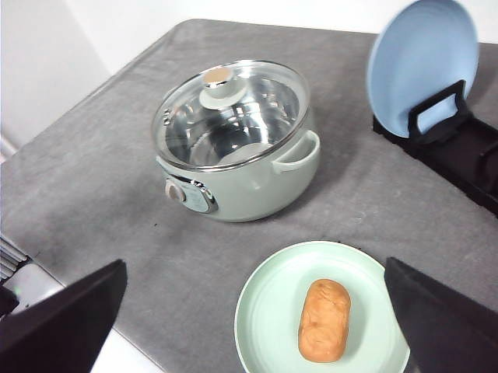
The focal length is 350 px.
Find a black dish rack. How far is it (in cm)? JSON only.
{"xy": [459, 148], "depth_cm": 53.6}
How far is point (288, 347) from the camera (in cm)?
41.3
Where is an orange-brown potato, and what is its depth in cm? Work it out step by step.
Position in the image: (324, 320)
Edges: (301, 317), (348, 324)
Span in pixels = sqrt((348 - 301)^2 + (324 - 317)^2) = 48 px
Real span: about 5.0 cm
Distance from the camera = focal length * real span / span in pixels = 350 * 5.0 / 48 = 36.5 cm
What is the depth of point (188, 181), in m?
0.470
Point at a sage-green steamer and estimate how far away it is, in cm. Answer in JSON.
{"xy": [234, 140], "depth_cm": 61.1}
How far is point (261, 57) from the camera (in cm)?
85.2
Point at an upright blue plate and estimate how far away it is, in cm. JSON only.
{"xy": [420, 63], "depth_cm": 53.8}
